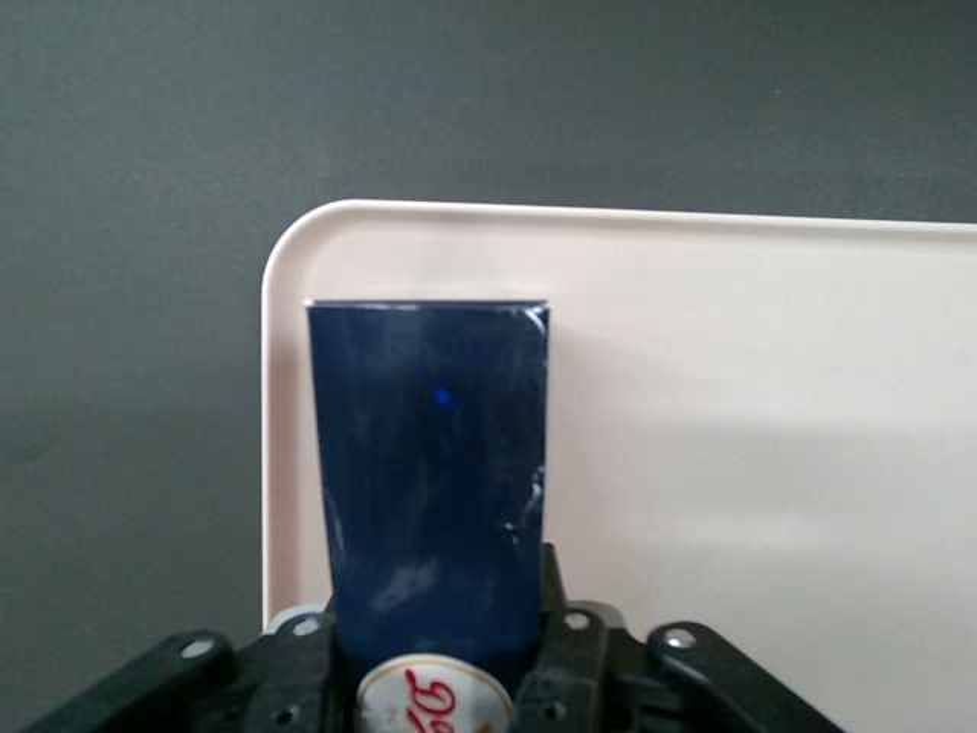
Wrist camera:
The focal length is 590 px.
which way in the cam pic up or down so the jaws face the cookie box located at (x=428, y=475)
up
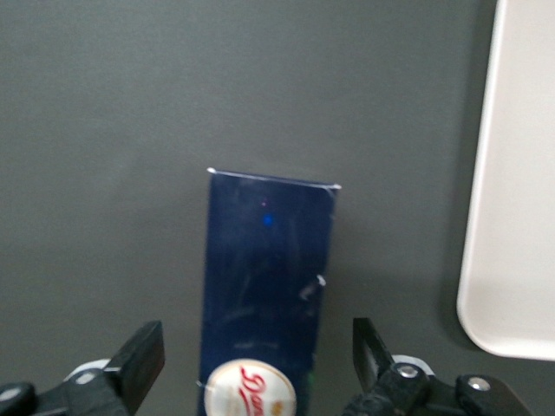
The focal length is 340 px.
which way in the cam pic up or down so the jaws face the cookie box located at (x=266, y=277)
up
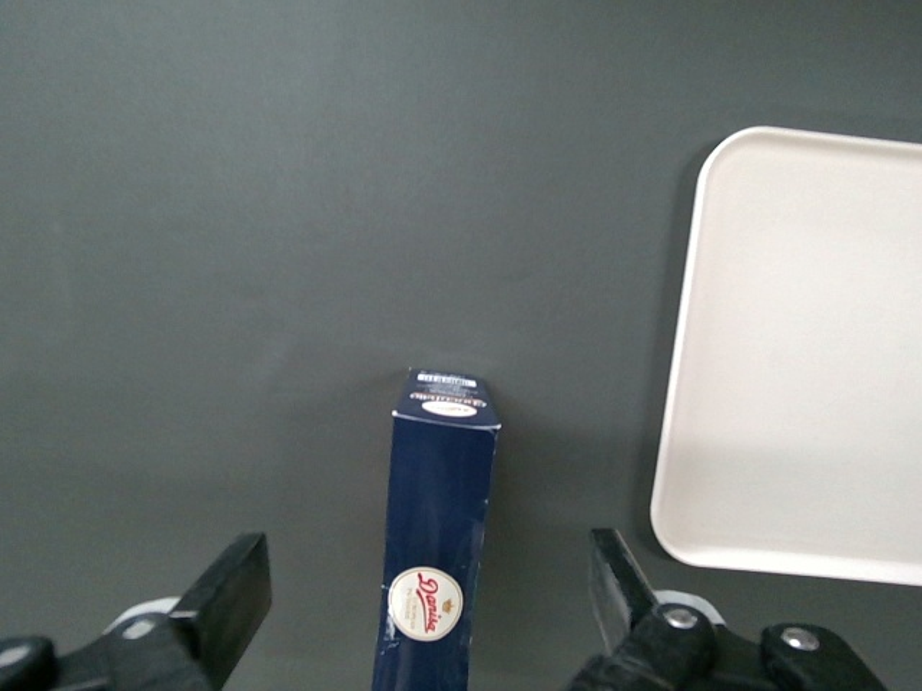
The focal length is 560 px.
which way in the cam pic up or down so the jaws face the tray located at (x=806, y=362)
up
